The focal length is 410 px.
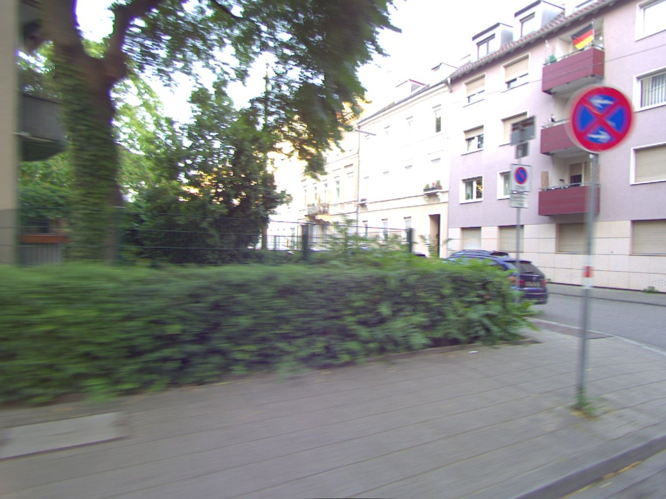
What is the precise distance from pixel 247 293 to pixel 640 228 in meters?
17.5

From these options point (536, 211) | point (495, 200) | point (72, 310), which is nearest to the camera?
point (72, 310)

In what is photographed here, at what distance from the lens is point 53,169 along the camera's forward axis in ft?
89.5

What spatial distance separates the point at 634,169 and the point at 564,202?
2.77 metres

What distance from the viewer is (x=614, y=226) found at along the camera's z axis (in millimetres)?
16460

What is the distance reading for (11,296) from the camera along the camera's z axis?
3412 mm

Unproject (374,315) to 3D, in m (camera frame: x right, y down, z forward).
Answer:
(0.55, 0.82, 5.28)

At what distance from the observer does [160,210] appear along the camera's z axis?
16773 millimetres

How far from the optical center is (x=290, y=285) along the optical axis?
15.0 feet

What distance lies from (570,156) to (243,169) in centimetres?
1282

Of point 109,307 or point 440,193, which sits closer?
point 109,307

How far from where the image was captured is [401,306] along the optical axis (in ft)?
17.7

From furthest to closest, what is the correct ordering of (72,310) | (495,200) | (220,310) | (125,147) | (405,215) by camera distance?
1. (125,147)
2. (405,215)
3. (495,200)
4. (220,310)
5. (72,310)

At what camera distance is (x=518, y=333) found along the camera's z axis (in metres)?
6.70

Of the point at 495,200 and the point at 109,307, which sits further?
the point at 495,200

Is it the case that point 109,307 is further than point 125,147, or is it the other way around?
point 125,147

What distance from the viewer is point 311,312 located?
4735 mm

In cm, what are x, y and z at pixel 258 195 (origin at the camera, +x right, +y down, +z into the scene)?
(-290, -204, 1618)

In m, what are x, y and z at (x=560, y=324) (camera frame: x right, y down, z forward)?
(4.65, 1.48, 8.14)

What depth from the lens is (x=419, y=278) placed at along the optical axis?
5.58 meters

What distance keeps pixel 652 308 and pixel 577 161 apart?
31.9 feet

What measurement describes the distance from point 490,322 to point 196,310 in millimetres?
4220

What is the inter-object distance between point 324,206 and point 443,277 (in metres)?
34.1
